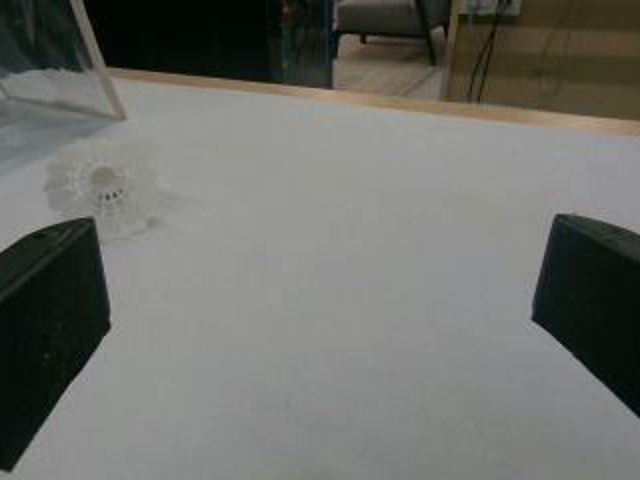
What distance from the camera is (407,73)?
2.883 meters

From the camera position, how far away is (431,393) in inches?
6.90

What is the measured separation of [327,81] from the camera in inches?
83.37

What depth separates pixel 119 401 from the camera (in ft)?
0.559

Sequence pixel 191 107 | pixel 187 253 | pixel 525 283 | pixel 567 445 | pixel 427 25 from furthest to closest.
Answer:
pixel 427 25 > pixel 191 107 > pixel 187 253 > pixel 525 283 > pixel 567 445

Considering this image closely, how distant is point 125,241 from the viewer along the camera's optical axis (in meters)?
0.263

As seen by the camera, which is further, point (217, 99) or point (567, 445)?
point (217, 99)

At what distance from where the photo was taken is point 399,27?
8.982 feet

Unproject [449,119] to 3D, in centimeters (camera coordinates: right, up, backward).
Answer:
(11.9, 11.2, -41.2)

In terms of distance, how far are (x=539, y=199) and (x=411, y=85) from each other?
8.465 ft

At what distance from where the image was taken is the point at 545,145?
14.08 inches

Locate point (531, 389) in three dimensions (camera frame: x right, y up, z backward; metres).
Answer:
(0.083, -0.059, -0.177)

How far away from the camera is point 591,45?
4.246 ft

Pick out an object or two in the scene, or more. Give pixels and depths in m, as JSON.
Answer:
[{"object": "shuttlecock", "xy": [103, 187], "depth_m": 0.263}]

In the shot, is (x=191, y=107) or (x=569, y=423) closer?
(x=569, y=423)

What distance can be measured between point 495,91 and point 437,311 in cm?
141.8

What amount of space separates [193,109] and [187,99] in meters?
0.042

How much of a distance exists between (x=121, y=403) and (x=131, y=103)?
0.418 metres
